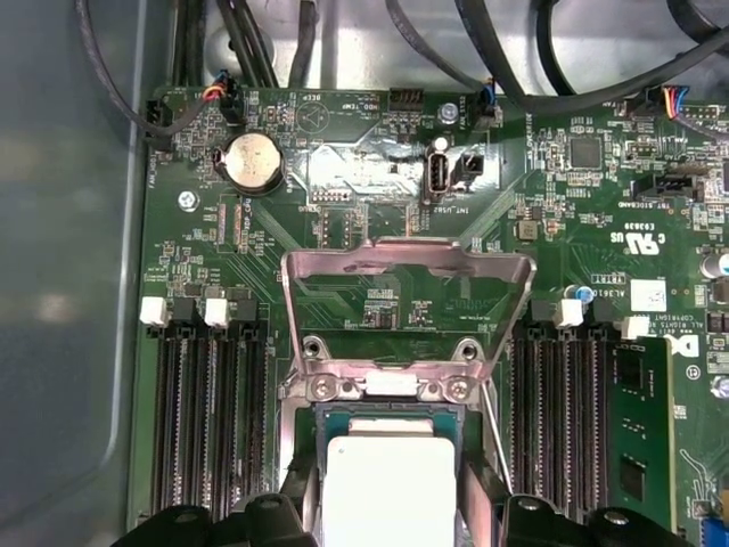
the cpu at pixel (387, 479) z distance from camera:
14.7 cm.
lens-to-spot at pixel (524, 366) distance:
15.9 cm.
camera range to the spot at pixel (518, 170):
16.8 cm.
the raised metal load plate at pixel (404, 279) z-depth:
16.4 cm.
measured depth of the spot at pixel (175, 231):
16.3 cm.
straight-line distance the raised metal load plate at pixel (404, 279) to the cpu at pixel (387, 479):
6.8 cm.
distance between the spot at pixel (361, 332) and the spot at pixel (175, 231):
7.6 cm.
